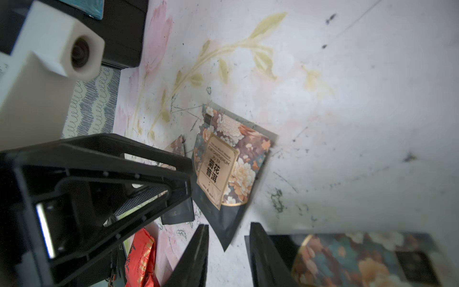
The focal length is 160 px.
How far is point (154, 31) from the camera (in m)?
0.278
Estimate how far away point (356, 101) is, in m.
0.076
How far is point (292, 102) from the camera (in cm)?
9.8
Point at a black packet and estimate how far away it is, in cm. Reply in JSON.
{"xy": [223, 219], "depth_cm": 13.1}
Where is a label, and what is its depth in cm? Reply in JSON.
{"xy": [220, 154], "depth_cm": 13.7}
